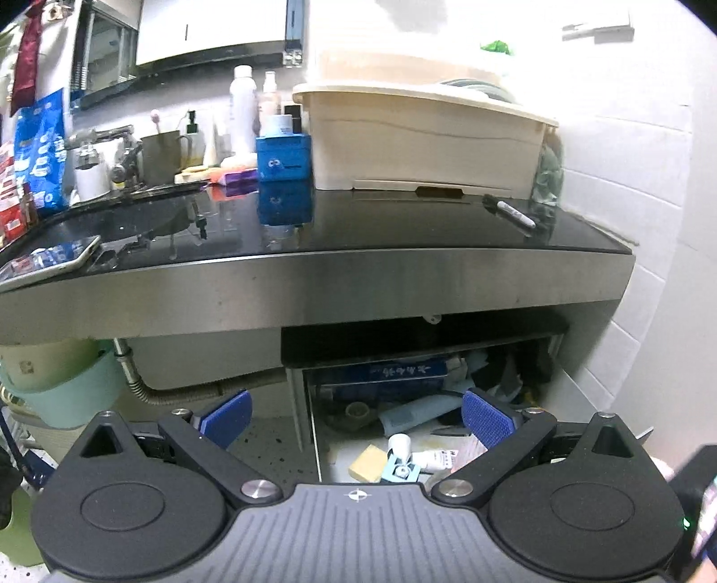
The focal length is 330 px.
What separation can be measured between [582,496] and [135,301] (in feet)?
1.07

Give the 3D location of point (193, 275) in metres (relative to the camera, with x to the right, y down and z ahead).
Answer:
(-0.139, -0.031, 0.255)

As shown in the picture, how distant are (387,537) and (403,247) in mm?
255

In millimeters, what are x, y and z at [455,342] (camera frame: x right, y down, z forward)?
(134, 42, 454)

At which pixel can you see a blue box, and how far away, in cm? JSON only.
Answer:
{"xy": [283, 157], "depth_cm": 50.3}

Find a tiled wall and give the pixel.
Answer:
(650,269)

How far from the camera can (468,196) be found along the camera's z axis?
18.95 inches

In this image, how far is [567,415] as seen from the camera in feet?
1.45

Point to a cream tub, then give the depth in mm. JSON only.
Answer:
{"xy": [426, 144], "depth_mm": 436}

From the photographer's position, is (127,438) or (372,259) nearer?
(127,438)

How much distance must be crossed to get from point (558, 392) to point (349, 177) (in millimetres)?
472

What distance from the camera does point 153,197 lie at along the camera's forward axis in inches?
21.62

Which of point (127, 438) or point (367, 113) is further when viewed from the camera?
point (367, 113)

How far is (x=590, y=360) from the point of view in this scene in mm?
452

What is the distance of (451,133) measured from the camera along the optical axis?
0.43 metres

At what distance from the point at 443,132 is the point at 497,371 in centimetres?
37.2

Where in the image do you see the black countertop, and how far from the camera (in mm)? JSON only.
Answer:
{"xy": [359, 233], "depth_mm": 305}

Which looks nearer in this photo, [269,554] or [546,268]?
[269,554]

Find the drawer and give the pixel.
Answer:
[314,406]

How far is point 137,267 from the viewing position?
241 millimetres

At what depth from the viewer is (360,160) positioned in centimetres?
44.0

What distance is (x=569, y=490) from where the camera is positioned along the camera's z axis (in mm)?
52

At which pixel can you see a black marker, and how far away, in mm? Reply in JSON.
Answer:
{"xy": [509, 210], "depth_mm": 396}
